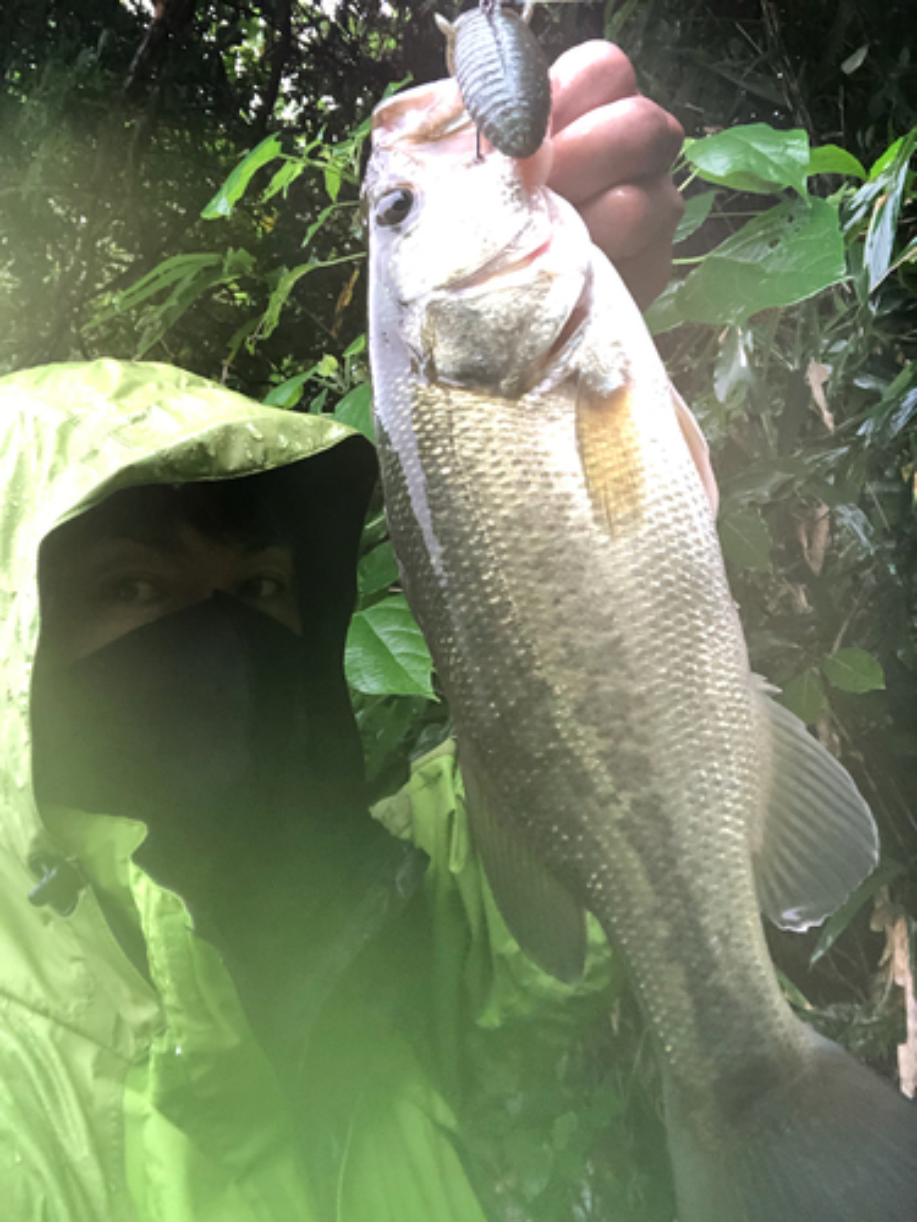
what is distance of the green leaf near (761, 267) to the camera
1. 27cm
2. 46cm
2.
